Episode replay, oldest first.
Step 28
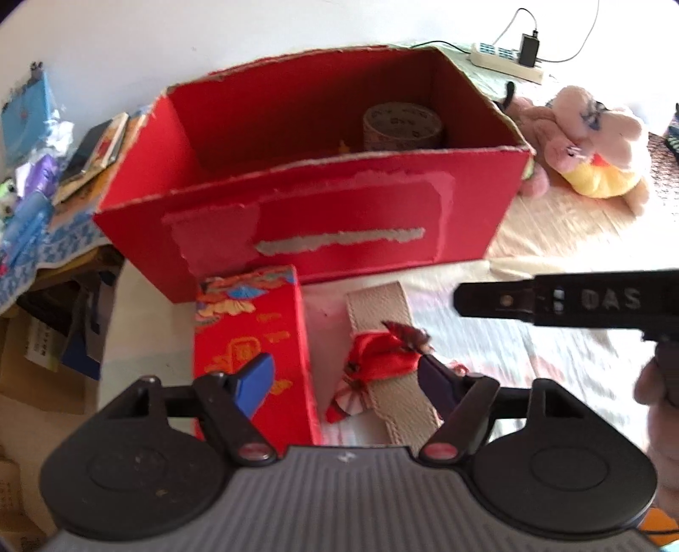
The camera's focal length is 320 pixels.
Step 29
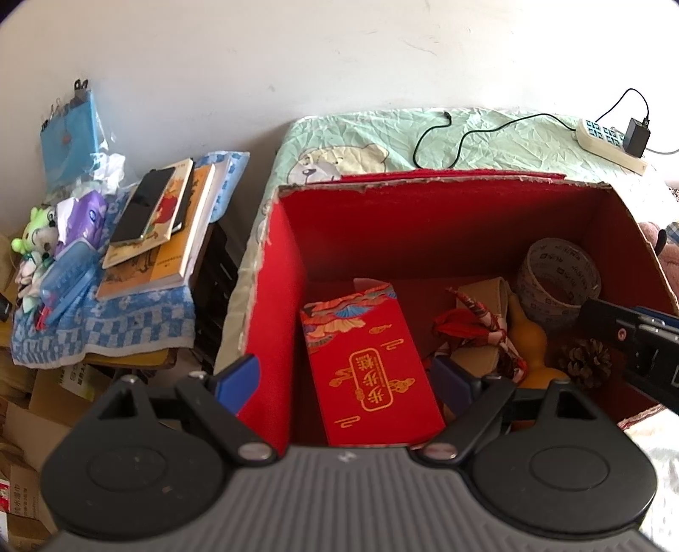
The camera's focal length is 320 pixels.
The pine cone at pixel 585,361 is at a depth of 7.9 in.
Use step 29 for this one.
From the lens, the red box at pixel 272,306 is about 7.8 in away.
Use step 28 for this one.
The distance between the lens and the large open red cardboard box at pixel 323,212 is 7.4 in.
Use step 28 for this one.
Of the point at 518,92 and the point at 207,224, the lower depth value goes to the point at 207,224.
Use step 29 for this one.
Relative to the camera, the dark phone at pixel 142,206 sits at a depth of 16.5 in.
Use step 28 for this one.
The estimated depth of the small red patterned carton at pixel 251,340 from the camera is 7.4 in.
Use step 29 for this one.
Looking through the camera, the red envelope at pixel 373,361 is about 8.7 in away.
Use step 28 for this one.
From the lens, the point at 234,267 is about 8.7 in away.
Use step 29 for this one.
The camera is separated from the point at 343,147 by 18.7 in.
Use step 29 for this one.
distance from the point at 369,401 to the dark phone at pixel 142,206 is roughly 17.9 in
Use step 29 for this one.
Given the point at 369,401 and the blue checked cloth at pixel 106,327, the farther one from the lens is the blue checked cloth at pixel 106,327.
